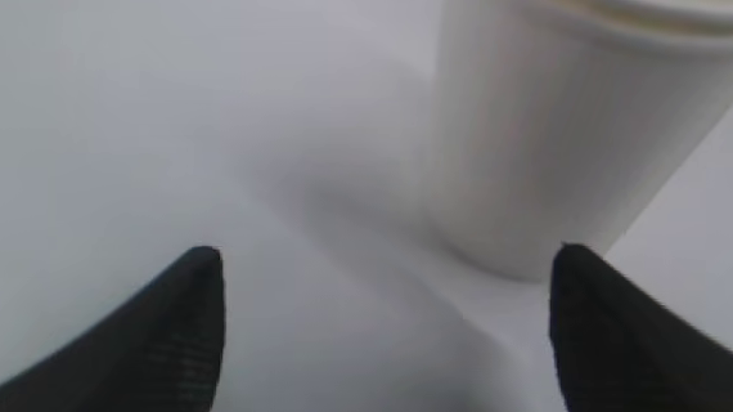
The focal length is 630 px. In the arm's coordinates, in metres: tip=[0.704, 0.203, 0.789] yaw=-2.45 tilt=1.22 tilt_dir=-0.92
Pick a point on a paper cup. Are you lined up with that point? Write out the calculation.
Paper cup: at (585, 84)
Going straight down, the gripper lands at: (373, 358)
Error right in the image ~ 0.026 m
Error up in the image ~ 0.013 m
Image right, in the arm's axes = (cos(yaw), sin(yaw)) = (cos(-2.45), sin(-2.45)) = (-0.770, -0.638)
Image up, in the arm's axes = (-sin(yaw), cos(yaw)) = (0.638, -0.770)
Move = error right * image right + error up * image up = 0.026 * (-0.770, -0.638) + 0.013 * (0.638, -0.770) = (-0.012, -0.027) m
Target = tip + move = (0.704, 0.203) + (-0.012, -0.027) = (0.692, 0.176) m
Length of the move = sqrt((-0.012)**2 + (-0.027)**2) = 0.030 m
Lined up (within 0.02 m)? 0.030 >= 0.02, so no
